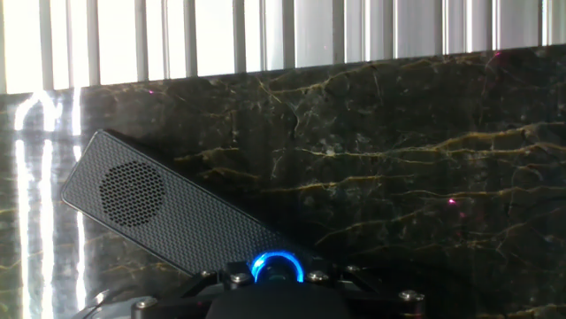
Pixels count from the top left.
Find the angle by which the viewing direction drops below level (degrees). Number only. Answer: 87
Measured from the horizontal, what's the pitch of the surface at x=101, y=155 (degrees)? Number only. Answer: 4
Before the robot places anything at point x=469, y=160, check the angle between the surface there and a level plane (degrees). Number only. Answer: 0
